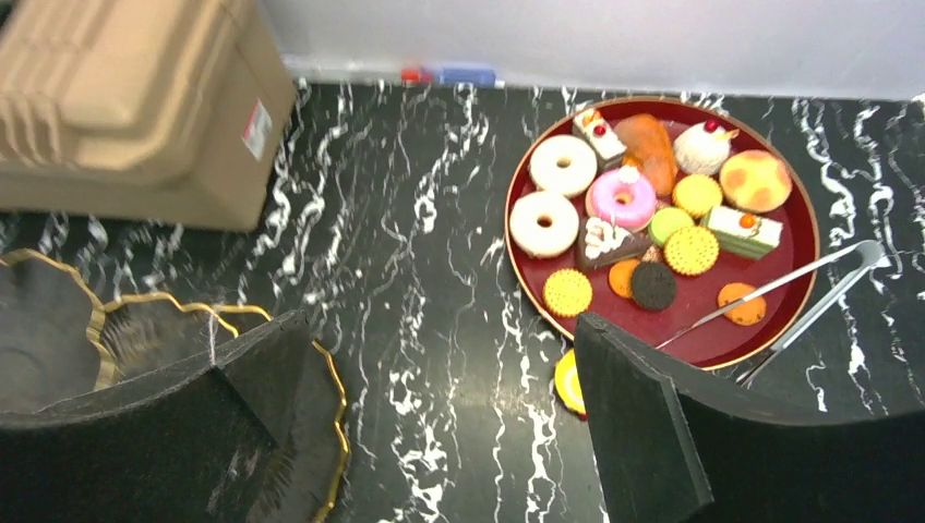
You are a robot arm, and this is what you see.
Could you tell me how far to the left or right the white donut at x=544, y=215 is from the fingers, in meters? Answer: For the white donut at x=544, y=215: 0.094 meters right.
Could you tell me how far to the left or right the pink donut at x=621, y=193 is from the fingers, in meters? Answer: For the pink donut at x=621, y=193: 0.174 meters right.
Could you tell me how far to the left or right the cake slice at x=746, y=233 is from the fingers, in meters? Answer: For the cake slice at x=746, y=233: 0.276 meters right.
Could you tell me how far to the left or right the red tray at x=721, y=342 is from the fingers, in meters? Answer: For the red tray at x=721, y=342: 0.255 meters right.
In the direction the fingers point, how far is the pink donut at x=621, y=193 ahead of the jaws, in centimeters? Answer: 28.4 centimeters more.
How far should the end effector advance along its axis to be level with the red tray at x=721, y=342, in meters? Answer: Around 0.146 meters forward.
